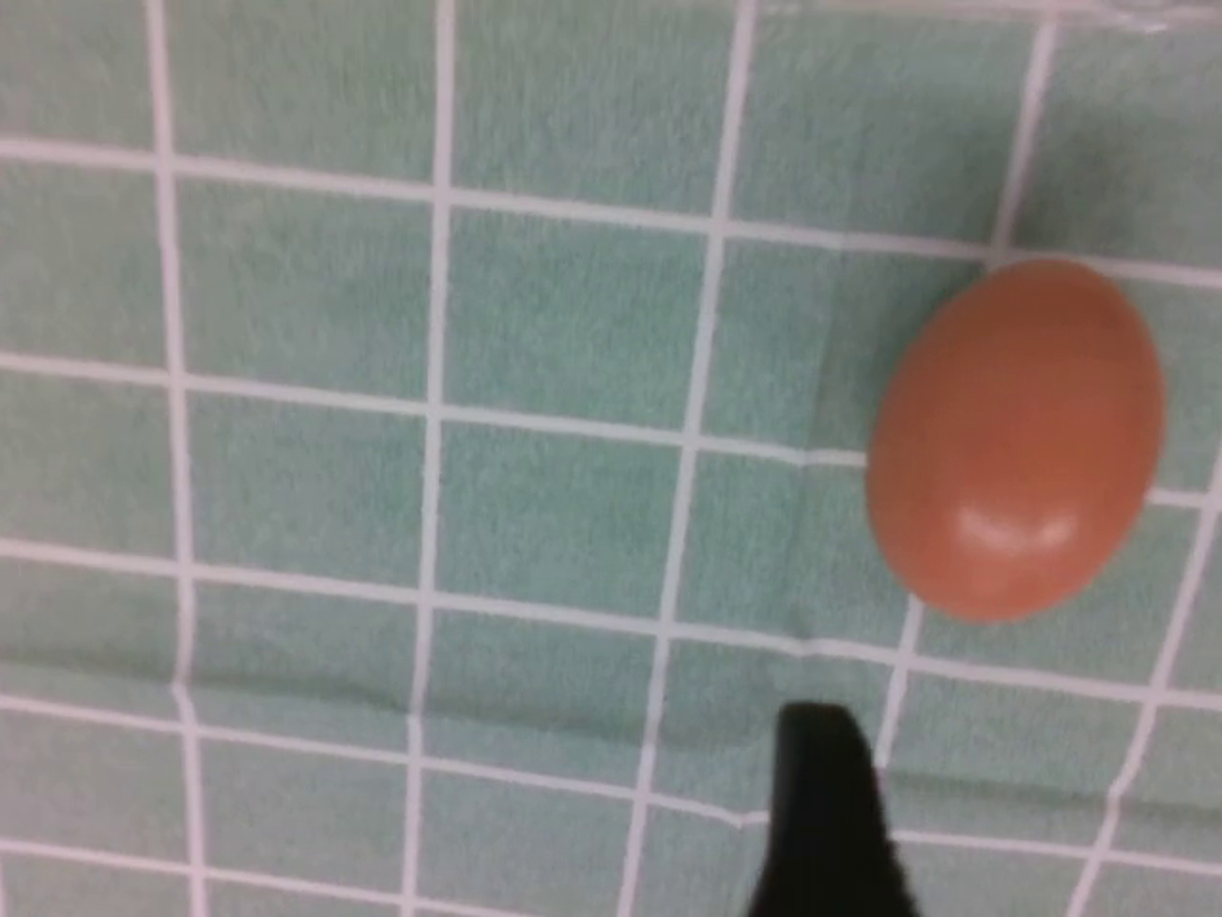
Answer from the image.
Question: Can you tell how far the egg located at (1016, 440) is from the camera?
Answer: approx. 6.8 inches

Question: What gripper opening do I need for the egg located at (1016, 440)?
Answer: approx. 1.6 inches

